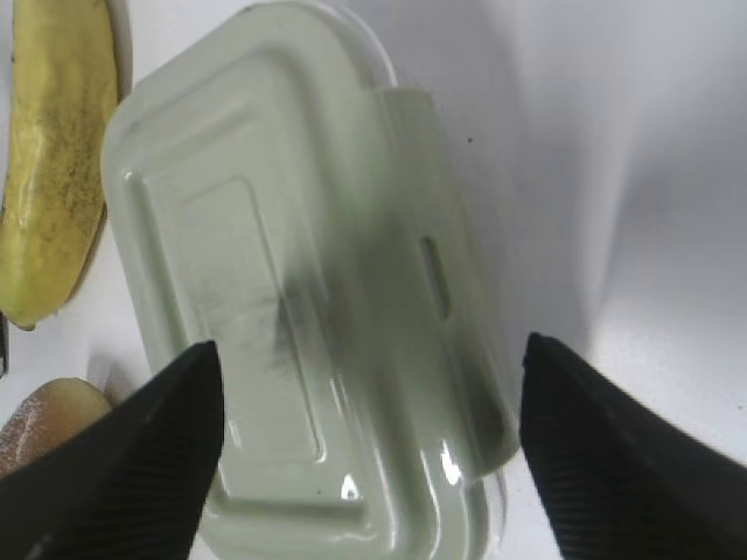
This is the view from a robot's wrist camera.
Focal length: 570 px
With a left-right mirroring error, which side of the gripper would the bread at (63, 407) show up on in the camera image, left or right?
A) left
B) right
B) right
Would pulling the bread at (63, 407) to the left bring it closer to the centre of the photo?
A) yes
B) no
B) no
Someone sharing the camera's viewpoint is told to glance toward the banana at (63, 49). With 12 o'clock straight ahead, should they glance nearer 9 o'clock or 3 o'clock?
A) 9 o'clock
B) 3 o'clock
A) 9 o'clock
